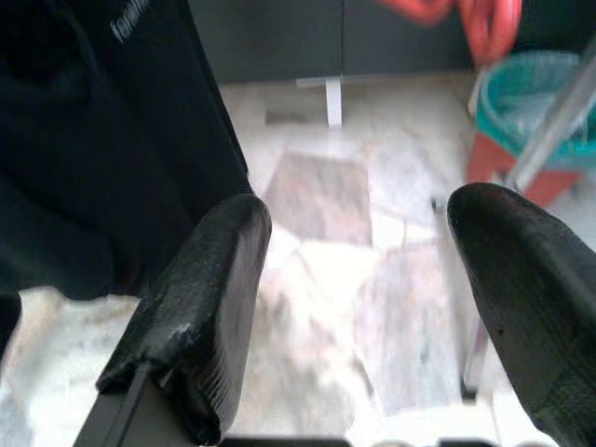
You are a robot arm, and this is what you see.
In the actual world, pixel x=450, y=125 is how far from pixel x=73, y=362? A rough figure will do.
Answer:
98cm
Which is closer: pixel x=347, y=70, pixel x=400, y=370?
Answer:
Pixel x=400, y=370
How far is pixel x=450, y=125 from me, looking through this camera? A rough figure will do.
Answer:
93cm
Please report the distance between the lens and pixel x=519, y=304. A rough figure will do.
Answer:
7cm
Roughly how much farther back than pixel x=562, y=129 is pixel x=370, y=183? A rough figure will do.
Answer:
52cm
